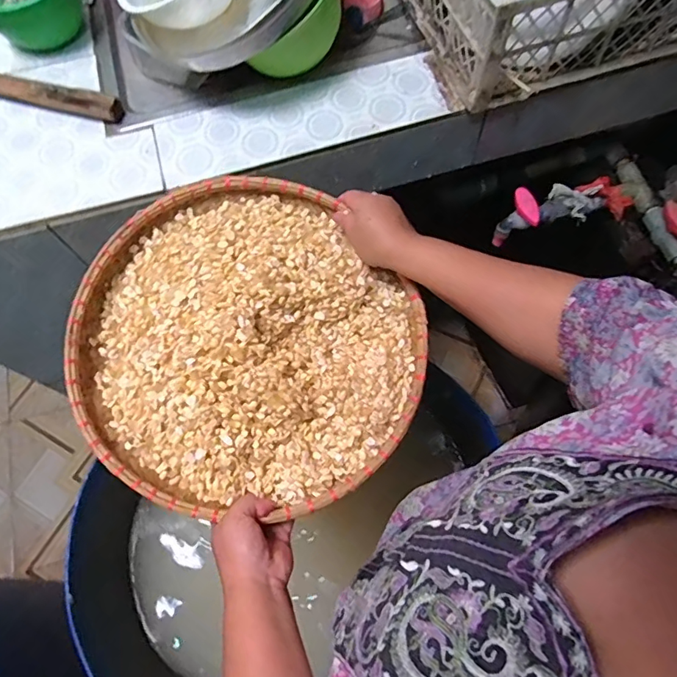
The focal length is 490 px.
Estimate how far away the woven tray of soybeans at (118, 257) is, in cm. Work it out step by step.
Edge pixels: (62, 350), (427, 348)
True size ≈ 38.8 cm
Size in the image = √((427 − 62)² + (350 − 348)²) = 365 px
Distance = focal length × true size ÷ size in the image = 490 × 38.8 ÷ 365 = 52.1 cm
